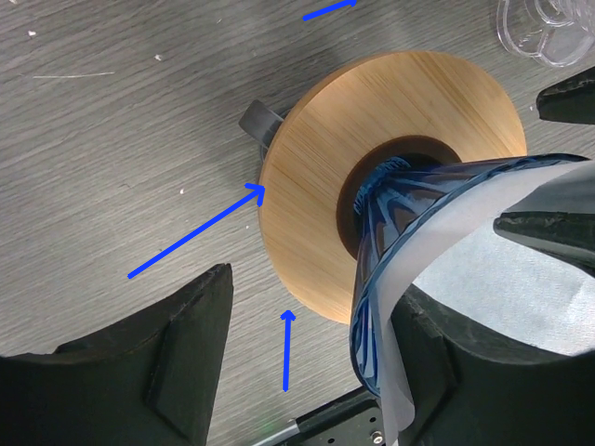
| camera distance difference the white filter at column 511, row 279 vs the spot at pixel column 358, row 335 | 1.1 in. |
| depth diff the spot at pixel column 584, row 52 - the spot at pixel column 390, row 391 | 6.1 in. |
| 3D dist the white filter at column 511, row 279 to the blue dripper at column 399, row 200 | 2.0 in. |
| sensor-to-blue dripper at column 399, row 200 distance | 4.8 in. |
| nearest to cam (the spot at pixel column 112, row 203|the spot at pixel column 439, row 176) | The spot at pixel column 439, row 176. |
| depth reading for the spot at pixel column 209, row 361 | 4.5 in. |
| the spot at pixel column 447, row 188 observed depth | 4.0 in. |
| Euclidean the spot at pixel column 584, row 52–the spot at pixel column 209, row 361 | 11.7 in. |
